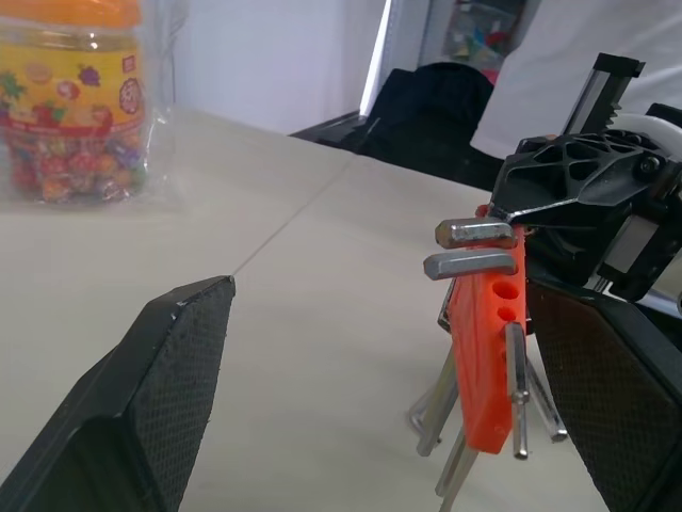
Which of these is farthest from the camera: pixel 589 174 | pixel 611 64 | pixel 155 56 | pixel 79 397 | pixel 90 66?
pixel 155 56

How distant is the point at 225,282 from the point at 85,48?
37.0 centimetres

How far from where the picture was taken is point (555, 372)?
8.5cm

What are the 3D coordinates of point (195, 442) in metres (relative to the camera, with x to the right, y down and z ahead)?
(-0.026, 0.032, 0.074)

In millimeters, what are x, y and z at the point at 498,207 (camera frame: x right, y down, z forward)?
(33, -11, 89)

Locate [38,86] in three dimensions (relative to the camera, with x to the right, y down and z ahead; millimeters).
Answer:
(-253, -145, 348)

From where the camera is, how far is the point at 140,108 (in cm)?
42.4

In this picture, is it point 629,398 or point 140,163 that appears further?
point 140,163

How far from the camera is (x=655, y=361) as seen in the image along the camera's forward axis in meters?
0.06

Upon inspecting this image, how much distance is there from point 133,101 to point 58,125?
73 millimetres

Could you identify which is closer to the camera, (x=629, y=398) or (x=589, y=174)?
(x=629, y=398)

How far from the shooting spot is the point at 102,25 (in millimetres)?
356

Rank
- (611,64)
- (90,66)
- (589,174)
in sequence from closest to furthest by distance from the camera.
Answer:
(589,174)
(611,64)
(90,66)

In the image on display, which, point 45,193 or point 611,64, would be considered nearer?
point 611,64

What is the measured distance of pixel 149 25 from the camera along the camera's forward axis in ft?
1.39

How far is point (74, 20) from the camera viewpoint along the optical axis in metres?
0.34

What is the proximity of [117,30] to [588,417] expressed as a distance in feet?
1.47

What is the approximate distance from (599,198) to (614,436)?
0.06m

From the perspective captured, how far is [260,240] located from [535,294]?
0.36 metres

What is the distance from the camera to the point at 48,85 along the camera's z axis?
0.35 metres

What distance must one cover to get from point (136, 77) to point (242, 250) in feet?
0.66

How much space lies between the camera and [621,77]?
0.434ft

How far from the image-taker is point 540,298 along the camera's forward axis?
0.300 ft
